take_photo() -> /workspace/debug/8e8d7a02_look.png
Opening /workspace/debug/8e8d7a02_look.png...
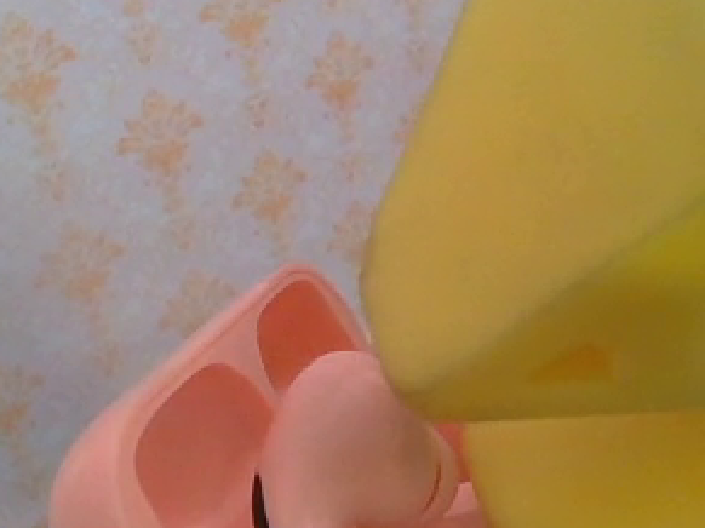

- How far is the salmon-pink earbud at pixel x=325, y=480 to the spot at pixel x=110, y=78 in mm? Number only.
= 522
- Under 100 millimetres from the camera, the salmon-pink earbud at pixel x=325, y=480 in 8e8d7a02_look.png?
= Yes.
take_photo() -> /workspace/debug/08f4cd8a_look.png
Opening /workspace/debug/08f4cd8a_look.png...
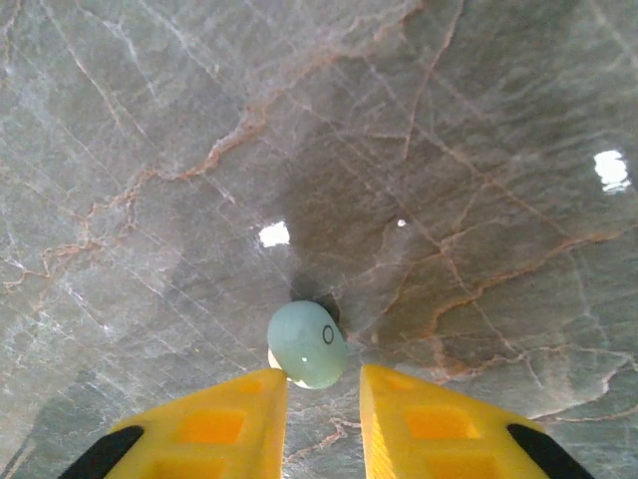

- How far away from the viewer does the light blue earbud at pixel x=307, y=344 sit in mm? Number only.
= 85
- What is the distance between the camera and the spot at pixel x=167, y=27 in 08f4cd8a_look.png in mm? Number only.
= 63
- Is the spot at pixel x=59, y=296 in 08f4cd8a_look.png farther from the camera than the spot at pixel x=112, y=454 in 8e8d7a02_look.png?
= Yes.
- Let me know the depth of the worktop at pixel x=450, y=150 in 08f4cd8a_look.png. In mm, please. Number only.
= 62
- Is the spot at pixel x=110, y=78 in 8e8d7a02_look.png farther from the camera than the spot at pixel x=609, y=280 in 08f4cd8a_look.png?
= Yes.
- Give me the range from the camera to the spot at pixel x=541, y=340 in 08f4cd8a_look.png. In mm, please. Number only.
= 80
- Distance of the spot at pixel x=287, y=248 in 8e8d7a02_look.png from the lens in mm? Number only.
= 688
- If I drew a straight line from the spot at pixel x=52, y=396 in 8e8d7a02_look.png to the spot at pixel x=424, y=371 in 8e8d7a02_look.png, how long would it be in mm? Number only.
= 576
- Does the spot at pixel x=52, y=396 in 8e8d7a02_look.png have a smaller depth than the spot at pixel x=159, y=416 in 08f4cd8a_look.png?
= No.
